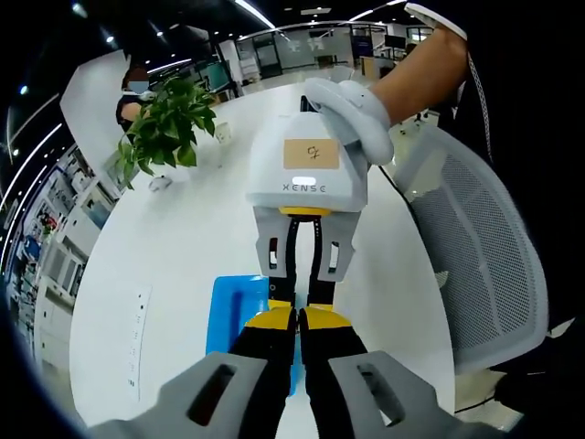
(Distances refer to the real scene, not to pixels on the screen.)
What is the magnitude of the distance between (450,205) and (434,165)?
0.09 meters

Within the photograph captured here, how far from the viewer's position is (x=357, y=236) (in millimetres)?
331

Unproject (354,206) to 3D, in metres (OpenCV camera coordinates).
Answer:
(0.030, -0.007, 0.098)

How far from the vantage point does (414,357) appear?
182mm

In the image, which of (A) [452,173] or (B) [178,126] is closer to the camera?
(A) [452,173]

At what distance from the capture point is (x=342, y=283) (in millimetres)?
283

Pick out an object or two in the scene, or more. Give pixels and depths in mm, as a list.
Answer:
- blue rectangular plastic container [229,315]: 268 mm

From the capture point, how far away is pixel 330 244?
0.15 m

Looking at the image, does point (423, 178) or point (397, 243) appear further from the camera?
point (423, 178)

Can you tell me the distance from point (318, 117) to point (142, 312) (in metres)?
0.49

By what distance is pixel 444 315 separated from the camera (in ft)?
0.67

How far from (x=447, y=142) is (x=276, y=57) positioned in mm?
5967

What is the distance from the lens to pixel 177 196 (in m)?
0.54

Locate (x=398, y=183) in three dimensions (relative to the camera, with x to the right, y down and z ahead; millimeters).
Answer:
(240, -87, 403)

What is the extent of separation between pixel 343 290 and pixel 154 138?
0.57 meters

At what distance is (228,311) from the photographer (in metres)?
0.27

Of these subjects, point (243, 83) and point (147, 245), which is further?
point (243, 83)

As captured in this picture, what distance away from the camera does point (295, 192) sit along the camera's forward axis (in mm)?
86
